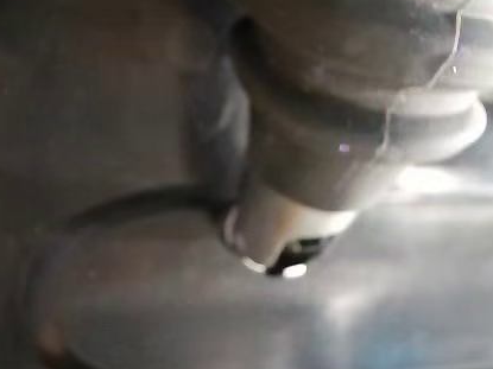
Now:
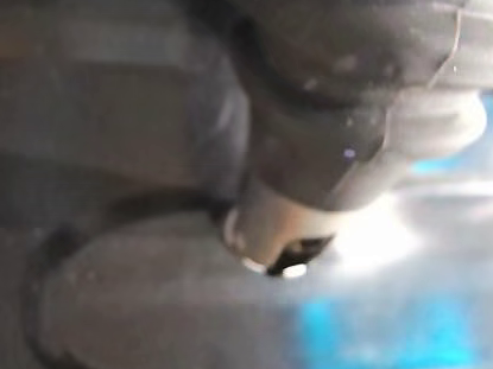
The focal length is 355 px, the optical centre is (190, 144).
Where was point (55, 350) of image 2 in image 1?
moved
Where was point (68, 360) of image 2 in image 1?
moved
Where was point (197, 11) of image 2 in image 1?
moved
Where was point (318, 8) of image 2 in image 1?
on the gripper
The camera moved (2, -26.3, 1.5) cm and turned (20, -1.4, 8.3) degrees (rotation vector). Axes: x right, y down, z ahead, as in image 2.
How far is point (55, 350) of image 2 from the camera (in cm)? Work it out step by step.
Same point in image 1: it moved, so can't triangulate
Depth by eye ≈ 9.3 cm
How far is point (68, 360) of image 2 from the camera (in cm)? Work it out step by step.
Same point in image 1: it moved, so can't triangulate
Depth by eye ≈ 9.3 cm
